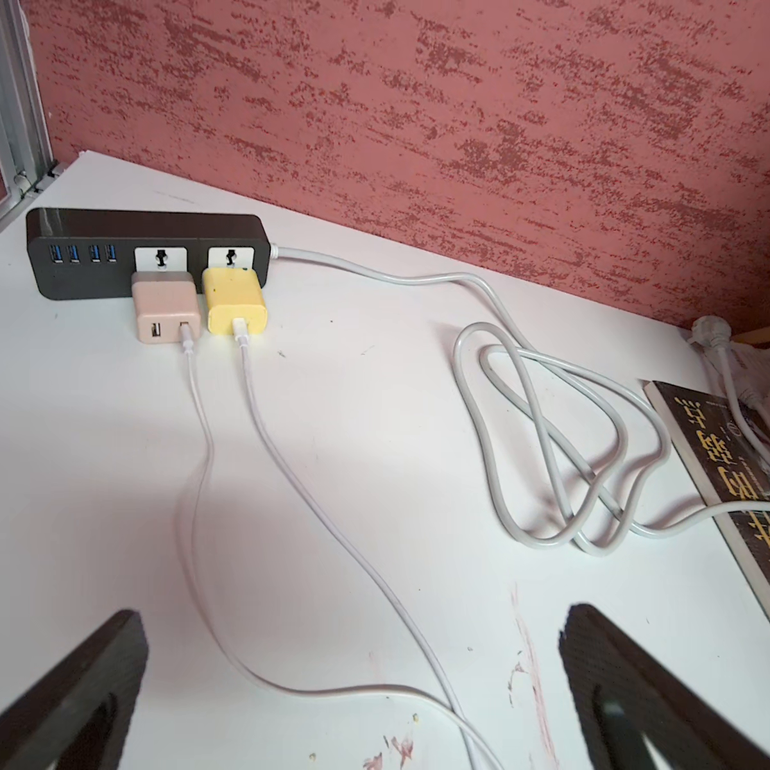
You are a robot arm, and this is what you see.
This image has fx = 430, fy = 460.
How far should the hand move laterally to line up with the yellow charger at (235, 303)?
Should be 8.5 cm to the left.
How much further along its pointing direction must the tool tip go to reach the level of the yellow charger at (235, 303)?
23.8 cm from the fingertips.
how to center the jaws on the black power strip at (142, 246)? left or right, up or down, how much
Move the gripper 14.5 cm to the left and 3.2 cm up.
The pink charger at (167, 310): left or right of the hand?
Pretty sure it's left.
